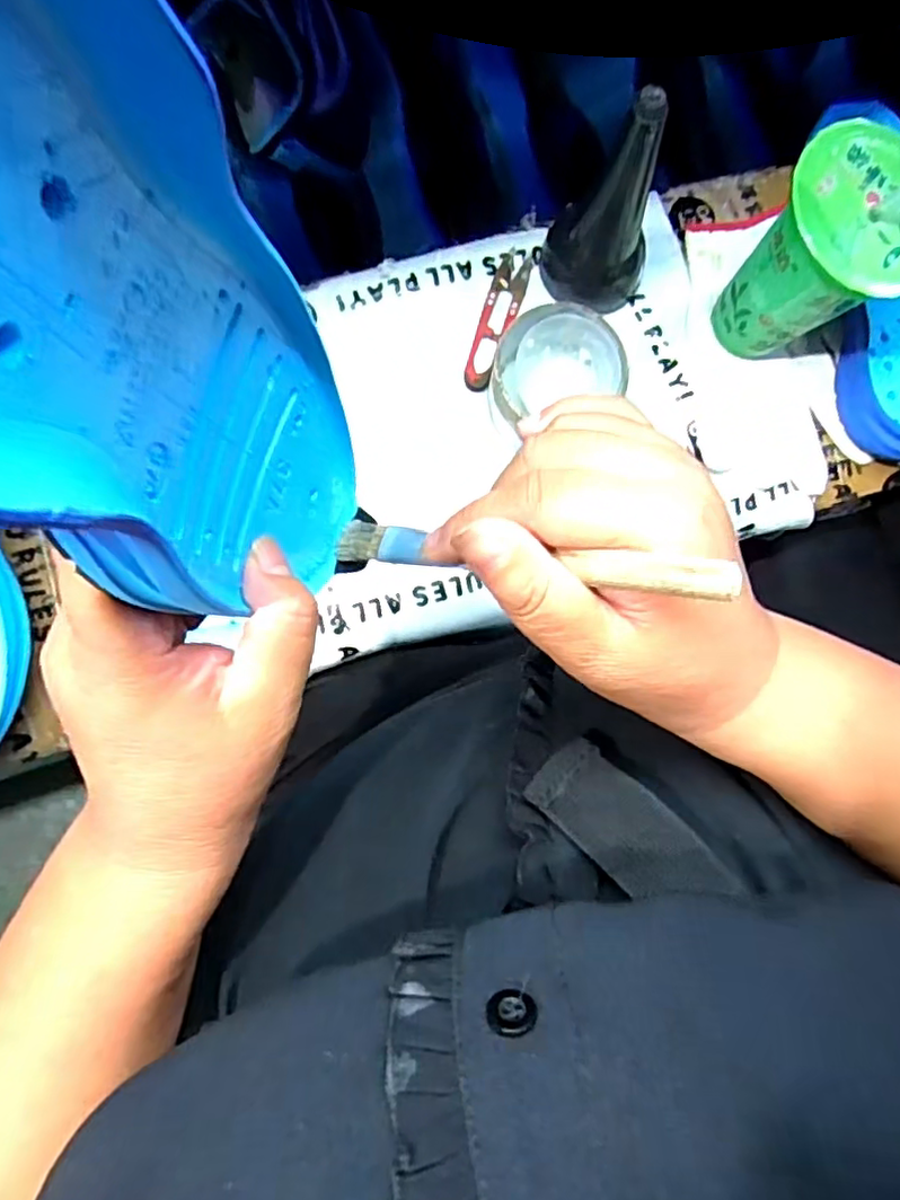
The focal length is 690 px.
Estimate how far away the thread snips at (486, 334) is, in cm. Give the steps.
Edges: (520, 251), (473, 392)
Real size ≈ 10.0 cm
Size in the image = √((520 − 473)² + (392 − 251)²) = 149 px
Depth = focal length × real size / size in the image = 690 × 10.0 / 149 = 46.3 cm
